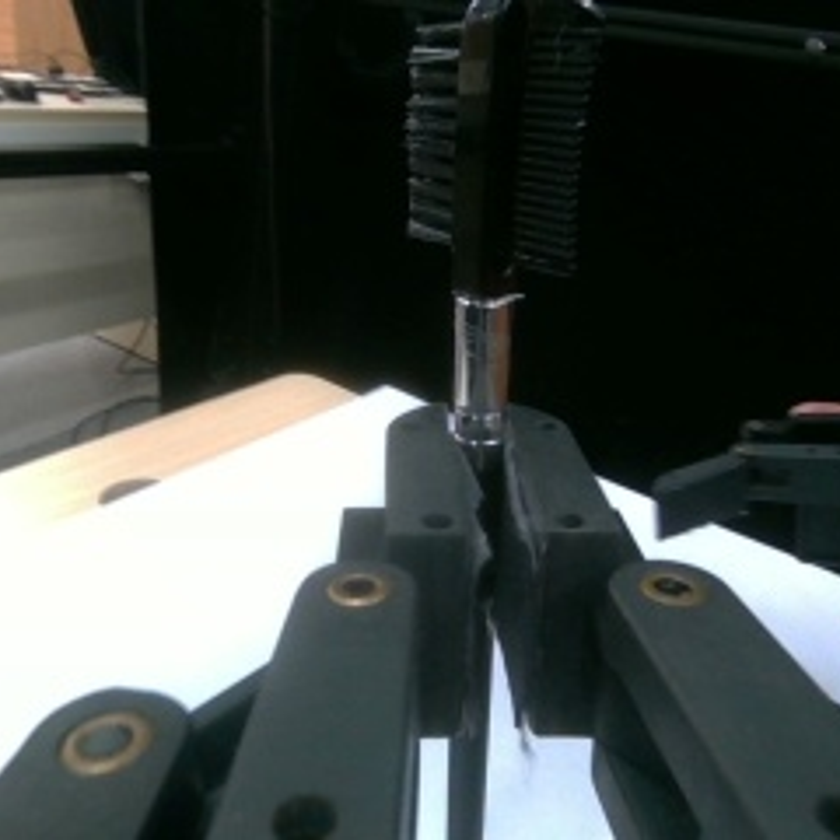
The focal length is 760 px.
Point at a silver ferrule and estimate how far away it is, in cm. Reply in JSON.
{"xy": [484, 313], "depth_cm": 9.1}
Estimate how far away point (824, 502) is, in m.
0.276
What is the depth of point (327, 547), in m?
0.453
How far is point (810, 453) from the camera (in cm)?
28.1
